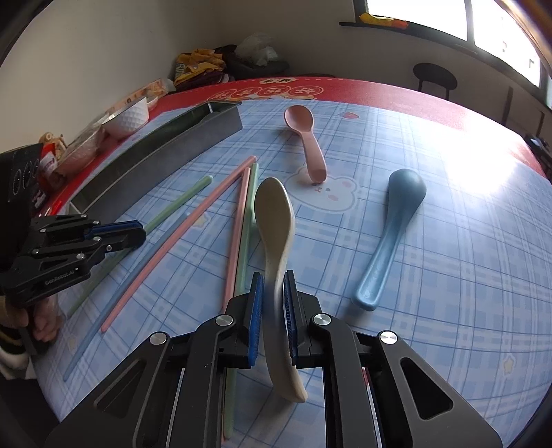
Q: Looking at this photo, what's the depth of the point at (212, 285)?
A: The point at (212, 285) appears at a camera distance of 140 millimetres.
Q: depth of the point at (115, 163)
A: From the look of it, the point at (115, 163) is 238 millimetres from the camera.
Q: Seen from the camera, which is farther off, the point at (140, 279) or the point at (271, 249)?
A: Measured from the camera, the farther of the point at (140, 279) and the point at (271, 249) is the point at (140, 279).
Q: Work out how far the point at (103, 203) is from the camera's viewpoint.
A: The point at (103, 203) lies at roughly 184 millimetres from the camera.
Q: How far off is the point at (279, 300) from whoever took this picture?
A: The distance between the camera and the point at (279, 300) comes out to 103 millimetres.
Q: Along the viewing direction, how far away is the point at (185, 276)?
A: Seen from the camera, the point at (185, 276) lies at a depth of 147 millimetres.
